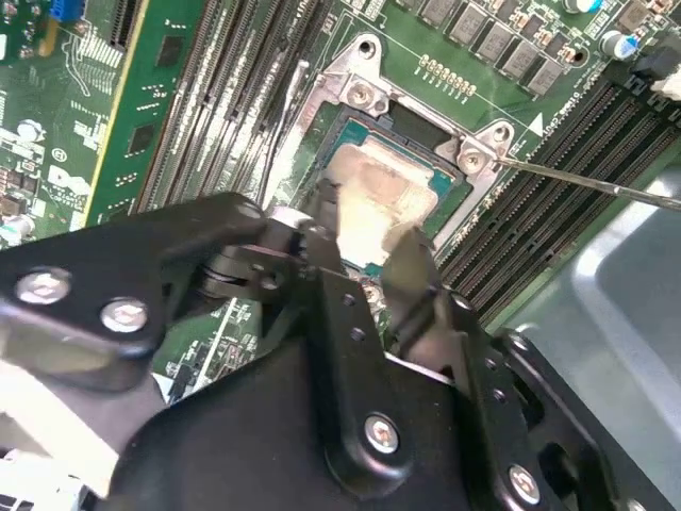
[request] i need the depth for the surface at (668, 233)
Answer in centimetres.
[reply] 15 centimetres
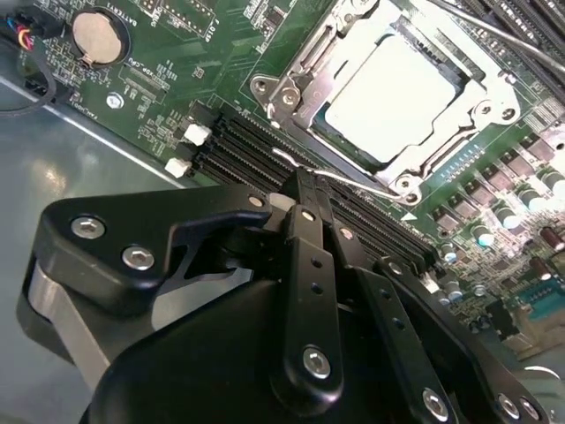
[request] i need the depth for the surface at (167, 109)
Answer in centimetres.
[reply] 16 centimetres
